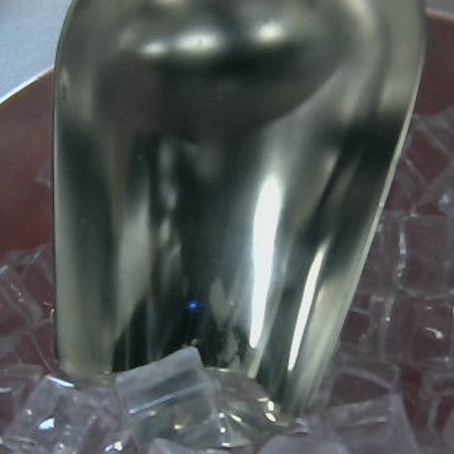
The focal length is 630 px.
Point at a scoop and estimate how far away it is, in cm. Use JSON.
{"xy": [233, 109], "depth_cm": 15.8}
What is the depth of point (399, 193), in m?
0.20
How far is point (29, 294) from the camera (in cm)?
20.6
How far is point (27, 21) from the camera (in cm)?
44.0
